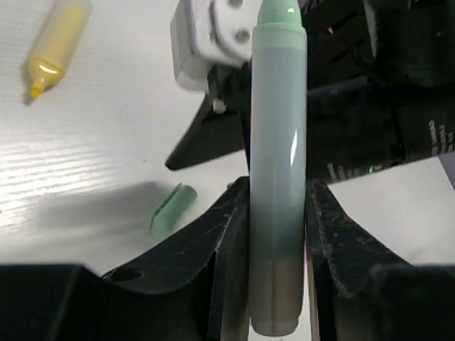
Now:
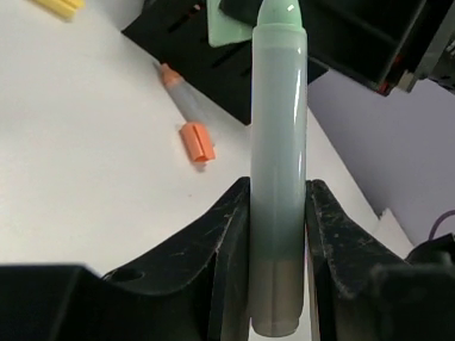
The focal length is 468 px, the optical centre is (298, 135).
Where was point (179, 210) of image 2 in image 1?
hidden
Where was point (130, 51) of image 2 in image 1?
hidden
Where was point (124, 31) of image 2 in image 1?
hidden
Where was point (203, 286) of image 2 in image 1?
on the gripper
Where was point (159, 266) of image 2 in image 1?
on the gripper
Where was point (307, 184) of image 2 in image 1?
on the gripper
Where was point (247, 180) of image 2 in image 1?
on the gripper
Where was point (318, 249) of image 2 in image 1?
on the gripper
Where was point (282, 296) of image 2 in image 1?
on the gripper
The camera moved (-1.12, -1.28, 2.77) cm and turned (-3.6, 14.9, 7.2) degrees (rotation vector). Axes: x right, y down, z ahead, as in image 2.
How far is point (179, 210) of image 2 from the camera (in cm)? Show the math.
Same point in image 1: hidden, so can't triangulate
Depth by eye ≈ 40.5 cm
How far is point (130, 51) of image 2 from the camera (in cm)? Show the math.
Same point in image 1: hidden, so can't triangulate
Depth by eye ≈ 46.8 cm
